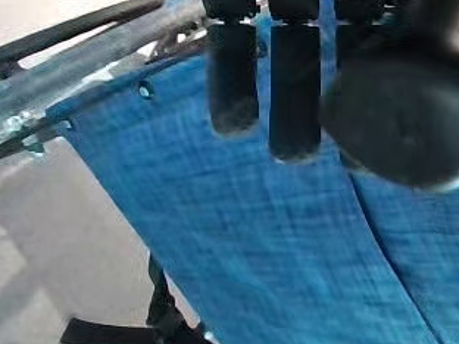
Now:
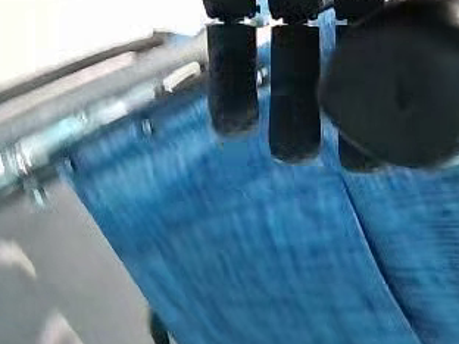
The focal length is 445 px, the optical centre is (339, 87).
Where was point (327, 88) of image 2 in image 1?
on the gripper
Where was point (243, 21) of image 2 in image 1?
on the gripper
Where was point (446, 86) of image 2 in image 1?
on the gripper
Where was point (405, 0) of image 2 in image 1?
on the gripper
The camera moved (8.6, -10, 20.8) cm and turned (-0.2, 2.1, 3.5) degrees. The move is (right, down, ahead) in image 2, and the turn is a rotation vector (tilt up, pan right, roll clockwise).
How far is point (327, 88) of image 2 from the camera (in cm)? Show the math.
Same point in image 1: it moves with the camera, so can't triangulate
Depth ≈ 7.0 cm
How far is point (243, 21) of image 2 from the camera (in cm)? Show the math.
Same point in image 1: it moves with the camera, so can't triangulate
Depth ≈ 12.9 cm
